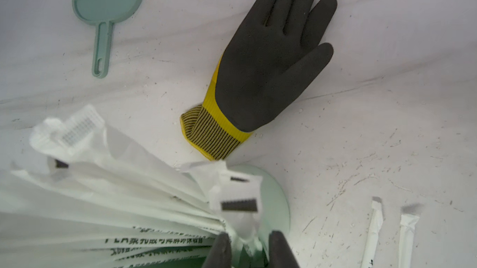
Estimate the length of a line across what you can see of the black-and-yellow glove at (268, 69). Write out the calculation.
Real span ≈ 10.4 cm
Edge pixels: (229, 44), (302, 91)
Span in the image = √((302 - 229)² + (91 - 44)²) = 87 px
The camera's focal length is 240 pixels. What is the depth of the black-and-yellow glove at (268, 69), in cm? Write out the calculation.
Distance from the camera = focal length · real span / span in the image = 240 · 10.4 / 87 = 28.7 cm
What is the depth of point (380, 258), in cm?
23.5
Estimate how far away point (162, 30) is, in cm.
33.1
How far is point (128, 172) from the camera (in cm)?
9.2
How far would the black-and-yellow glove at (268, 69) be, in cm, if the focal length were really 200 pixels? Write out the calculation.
Distance from the camera = focal length · real span / span in the image = 200 · 10.4 / 87 = 23.9 cm
